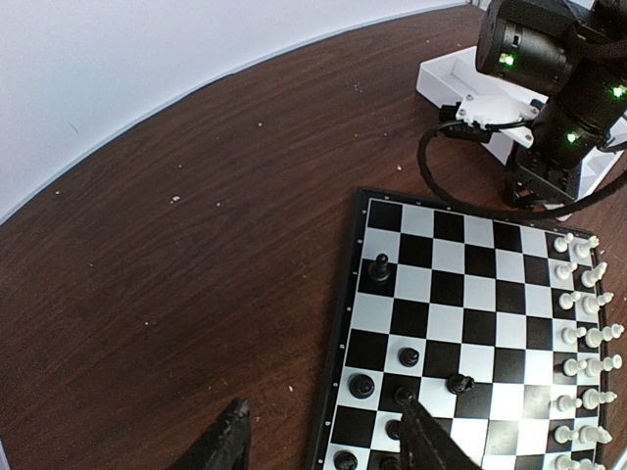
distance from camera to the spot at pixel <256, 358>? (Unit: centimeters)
About 26.9cm.

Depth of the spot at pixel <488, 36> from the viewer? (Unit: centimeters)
17.2cm or so.

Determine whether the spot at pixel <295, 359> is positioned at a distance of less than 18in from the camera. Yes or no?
Yes.

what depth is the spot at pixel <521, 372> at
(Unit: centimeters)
Depth: 23.6cm.

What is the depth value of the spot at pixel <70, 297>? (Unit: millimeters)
The camera is 296mm from the spot at pixel <70, 297>.

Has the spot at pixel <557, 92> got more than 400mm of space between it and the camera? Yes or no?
No.

